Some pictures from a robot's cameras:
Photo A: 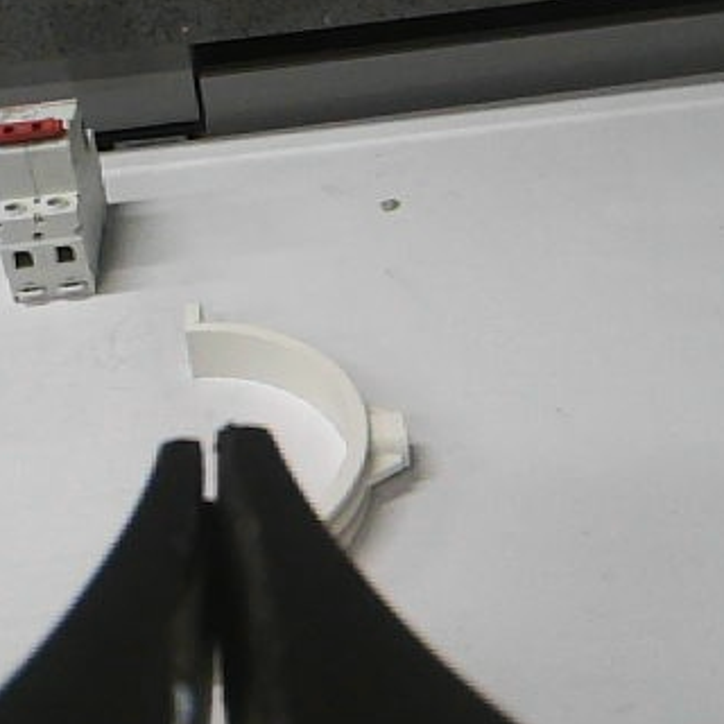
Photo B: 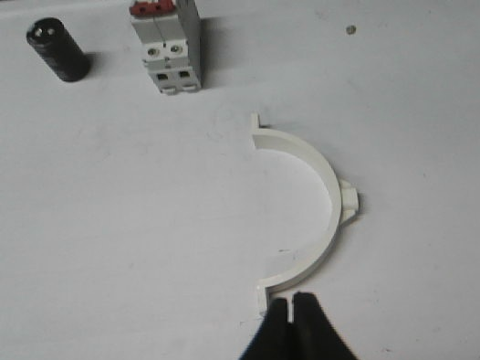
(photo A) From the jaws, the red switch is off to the left as seen in the photo.
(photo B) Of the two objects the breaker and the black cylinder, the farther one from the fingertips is the black cylinder.
